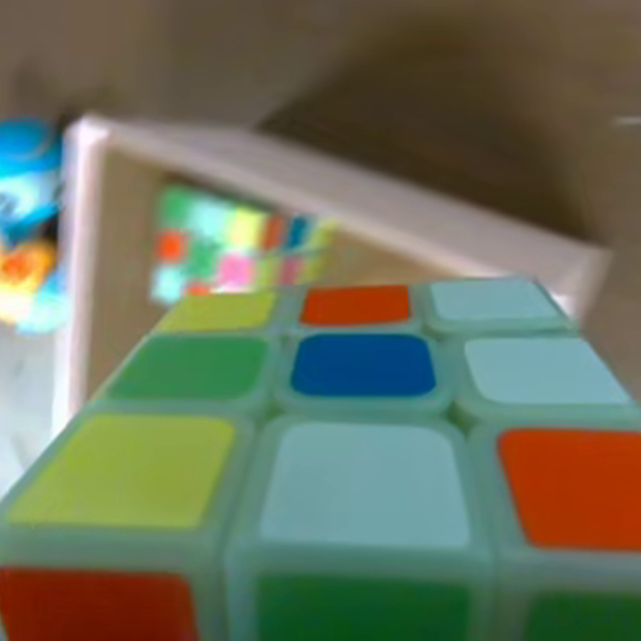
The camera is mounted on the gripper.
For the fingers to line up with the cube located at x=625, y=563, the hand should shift 2.2 centimetres to the right.
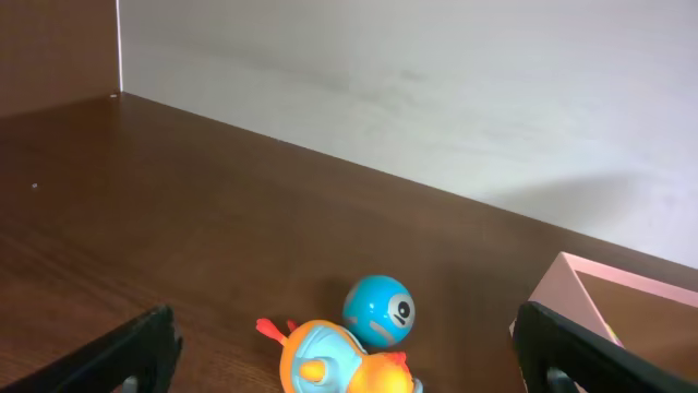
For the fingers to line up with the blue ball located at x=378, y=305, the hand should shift 2.2 centimetres to the right.
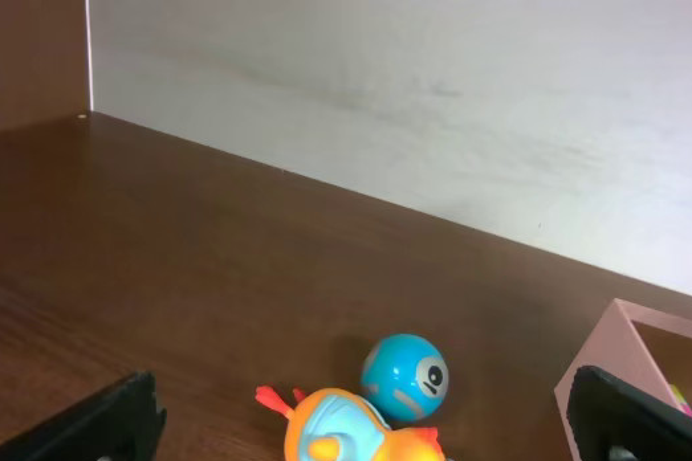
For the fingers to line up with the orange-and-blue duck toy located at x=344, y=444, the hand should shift 1.3 centimetres to the left.
